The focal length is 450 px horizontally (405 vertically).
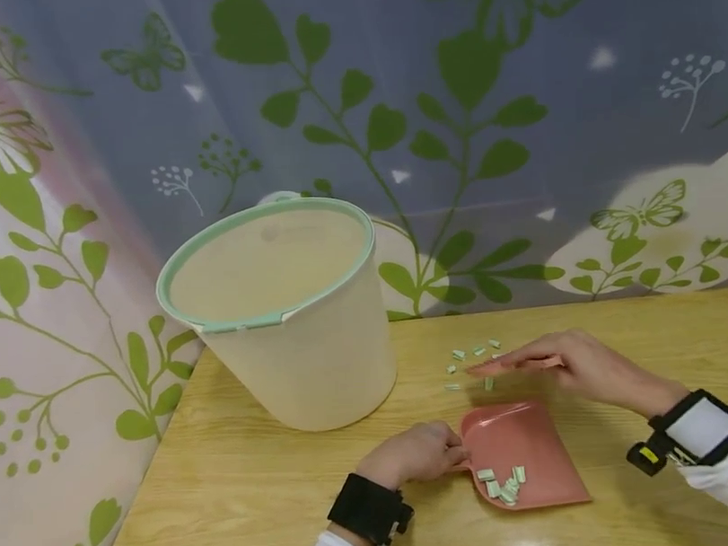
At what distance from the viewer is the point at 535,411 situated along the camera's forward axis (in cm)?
57.5

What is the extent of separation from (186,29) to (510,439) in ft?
2.091

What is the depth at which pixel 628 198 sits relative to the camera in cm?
56.4

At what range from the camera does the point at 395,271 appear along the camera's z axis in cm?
70.2

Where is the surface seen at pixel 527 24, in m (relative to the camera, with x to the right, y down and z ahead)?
(0.157, -0.265, 0.437)

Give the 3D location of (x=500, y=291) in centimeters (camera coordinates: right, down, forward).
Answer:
(21.8, 3.3, 71.3)

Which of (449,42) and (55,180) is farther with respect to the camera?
(55,180)

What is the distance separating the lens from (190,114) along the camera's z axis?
56.1 cm

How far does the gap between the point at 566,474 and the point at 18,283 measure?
0.656 metres

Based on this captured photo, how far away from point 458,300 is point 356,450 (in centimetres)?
30.4

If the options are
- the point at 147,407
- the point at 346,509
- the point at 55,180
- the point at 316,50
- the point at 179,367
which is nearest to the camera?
the point at 346,509

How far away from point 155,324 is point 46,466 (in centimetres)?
28.9

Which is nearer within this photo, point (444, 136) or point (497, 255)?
point (444, 136)

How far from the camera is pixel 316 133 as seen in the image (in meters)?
0.560

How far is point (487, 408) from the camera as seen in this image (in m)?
0.595

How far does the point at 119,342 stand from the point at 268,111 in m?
0.406

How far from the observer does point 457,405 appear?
2.003 ft

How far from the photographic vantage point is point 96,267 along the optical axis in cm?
64.2

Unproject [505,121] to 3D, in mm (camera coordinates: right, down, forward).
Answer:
(158, -188, 507)

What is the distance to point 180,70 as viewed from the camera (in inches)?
20.77

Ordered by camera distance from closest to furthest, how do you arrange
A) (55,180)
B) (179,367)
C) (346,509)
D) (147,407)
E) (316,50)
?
(346,509) < (316,50) < (55,180) < (147,407) < (179,367)

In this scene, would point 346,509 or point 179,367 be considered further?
point 179,367

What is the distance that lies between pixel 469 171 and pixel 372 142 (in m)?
0.126
